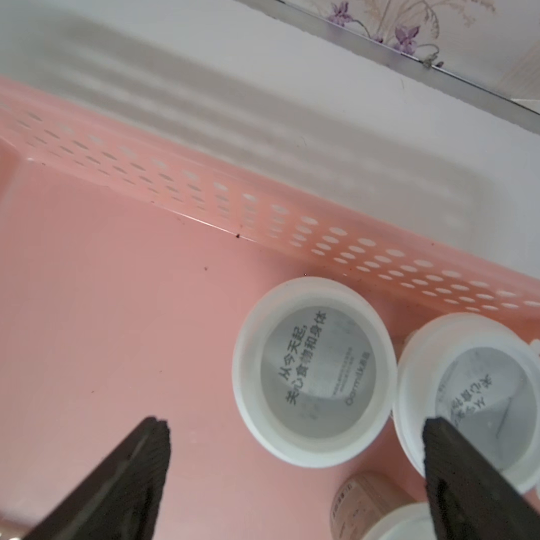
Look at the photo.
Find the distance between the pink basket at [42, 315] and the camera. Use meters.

Around 0.200 m.

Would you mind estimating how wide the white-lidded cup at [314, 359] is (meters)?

My estimate is 0.068 m.

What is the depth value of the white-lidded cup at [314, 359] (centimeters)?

It's about 14.3 cm away.

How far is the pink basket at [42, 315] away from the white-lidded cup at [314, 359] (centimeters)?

That's roughly 16.6 cm.

